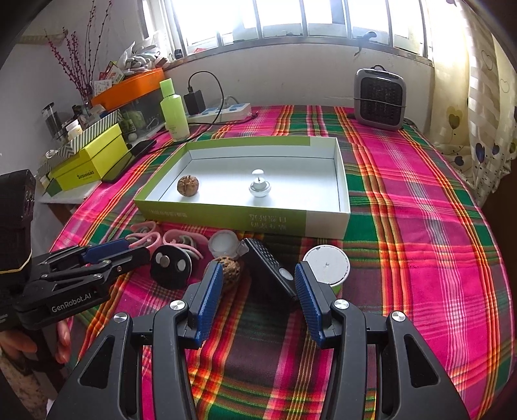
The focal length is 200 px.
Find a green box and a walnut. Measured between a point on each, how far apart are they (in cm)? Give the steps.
Green box: at (307, 202), depth ≈ 21.5 cm
Walnut: at (187, 184), depth ≈ 23.9 cm
Difference across the image ≈ 14.6 cm
Depth difference = 23.9 − 21.5 = 2.4 cm
Straight-line distance = √(difference across the image² + depth difference²) = √(14.6² + 2.4²) = 14.8 cm
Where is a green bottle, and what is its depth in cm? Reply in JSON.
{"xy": [176, 124], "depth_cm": 39.2}
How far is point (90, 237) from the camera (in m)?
0.235
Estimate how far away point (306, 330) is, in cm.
12.6
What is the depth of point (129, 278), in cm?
17.7
